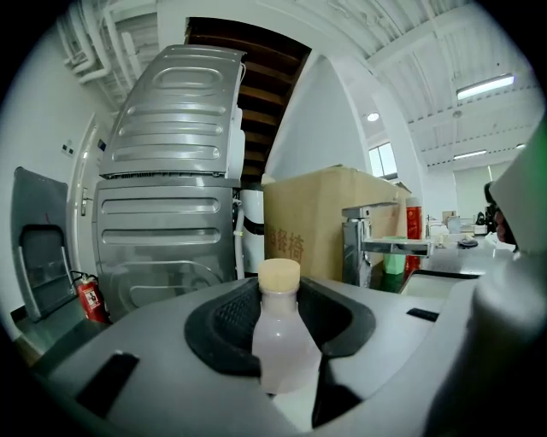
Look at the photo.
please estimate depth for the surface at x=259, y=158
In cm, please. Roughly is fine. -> roughly 181 centimeters
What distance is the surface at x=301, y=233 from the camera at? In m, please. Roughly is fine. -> roughly 0.38 meters
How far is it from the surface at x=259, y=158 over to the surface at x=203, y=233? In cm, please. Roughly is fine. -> roughly 172 centimeters
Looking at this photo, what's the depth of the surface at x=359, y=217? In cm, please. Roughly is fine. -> roughly 20 centimeters
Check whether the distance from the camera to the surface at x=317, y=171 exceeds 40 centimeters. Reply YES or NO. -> NO
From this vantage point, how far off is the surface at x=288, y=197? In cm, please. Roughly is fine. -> roughly 44 centimeters
